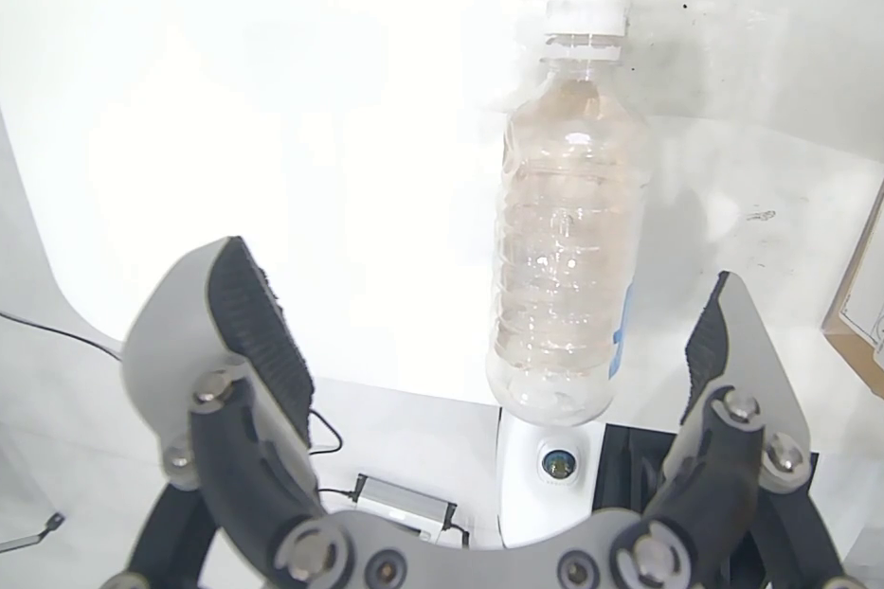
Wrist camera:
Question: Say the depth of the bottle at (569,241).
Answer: 17.9cm or so.

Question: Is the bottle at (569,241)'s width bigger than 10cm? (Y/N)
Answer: N

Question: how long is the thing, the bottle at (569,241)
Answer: My estimate is 17.2cm.

